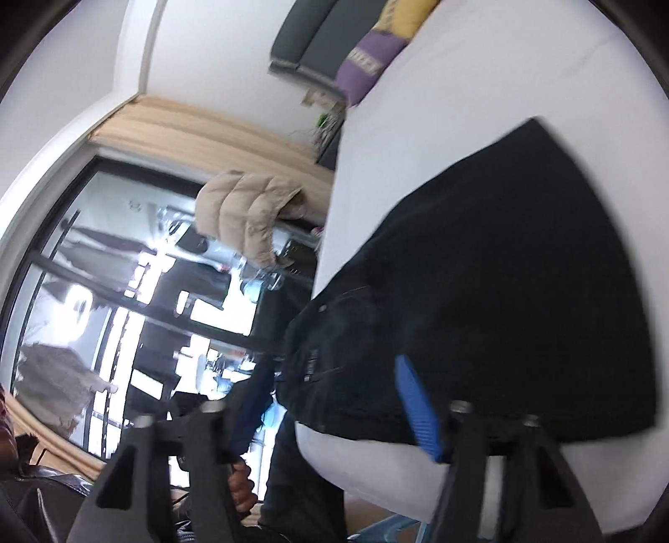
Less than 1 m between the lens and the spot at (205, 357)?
nope

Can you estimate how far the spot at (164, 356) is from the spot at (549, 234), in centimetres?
267.9 cm

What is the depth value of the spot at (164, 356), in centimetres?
201.9 cm

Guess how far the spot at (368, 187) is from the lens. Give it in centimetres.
48.8 cm

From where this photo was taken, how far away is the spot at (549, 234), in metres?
0.116 m

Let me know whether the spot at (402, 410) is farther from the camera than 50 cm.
nope

